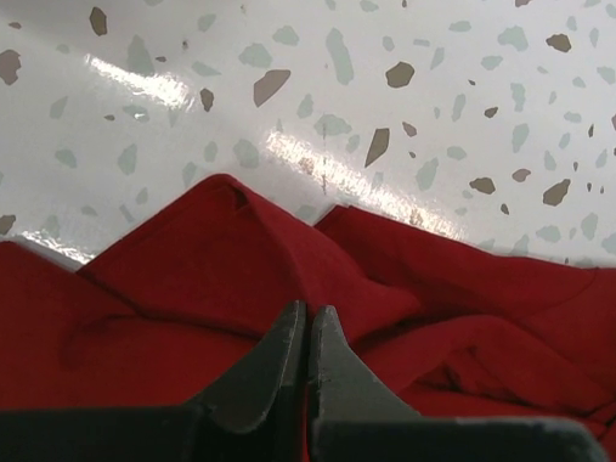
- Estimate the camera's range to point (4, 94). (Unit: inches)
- approx. 9.9 inches
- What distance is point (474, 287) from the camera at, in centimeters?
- approx. 30.9 centimeters
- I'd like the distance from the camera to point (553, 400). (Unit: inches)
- approx. 12.9 inches
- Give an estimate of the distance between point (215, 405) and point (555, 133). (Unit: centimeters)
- approx. 31.6 centimeters
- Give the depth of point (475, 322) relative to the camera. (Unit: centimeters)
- approx. 30.4 centimeters
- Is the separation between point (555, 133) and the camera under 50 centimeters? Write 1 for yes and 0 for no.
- 1
